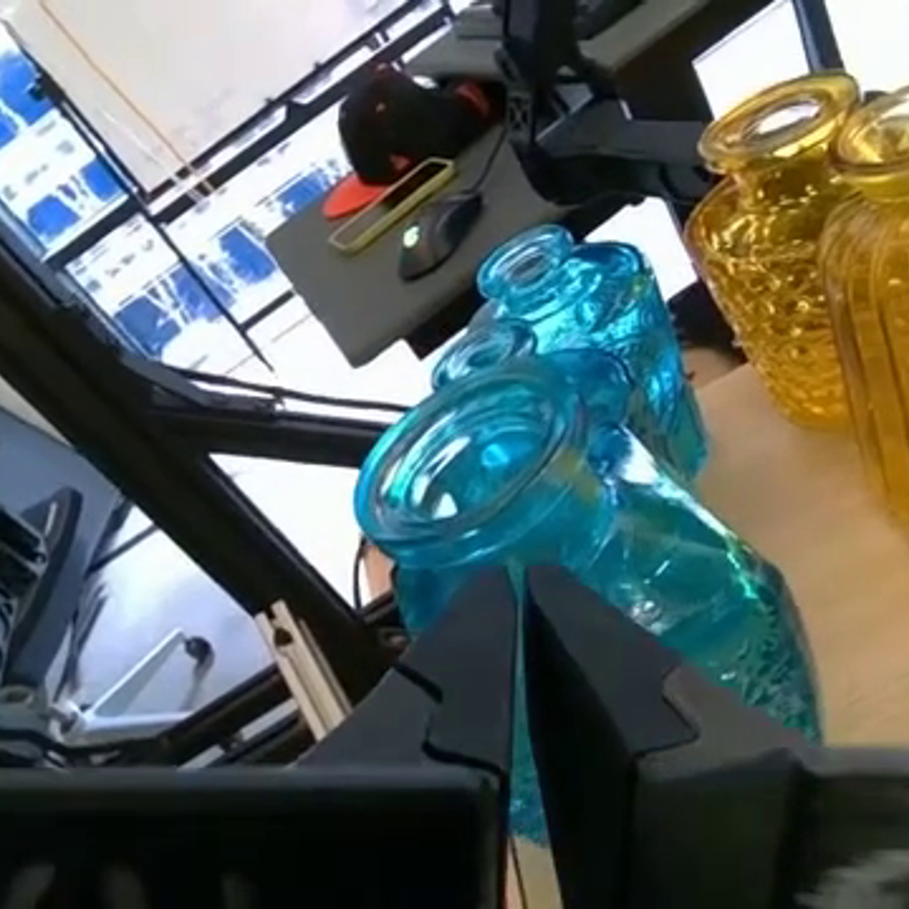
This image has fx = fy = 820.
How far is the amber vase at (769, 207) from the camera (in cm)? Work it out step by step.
Physical span ≈ 9.5 cm
Edges: (762, 383), (774, 88)
Span in the image = √((774 - 762)² + (383 - 88)²) = 295 px
Distance = focal length × physical span / span in the image = 820 × 9.5 / 295 = 26.4 cm
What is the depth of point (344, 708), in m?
0.451
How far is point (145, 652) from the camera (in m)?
2.306
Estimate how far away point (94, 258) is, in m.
2.960
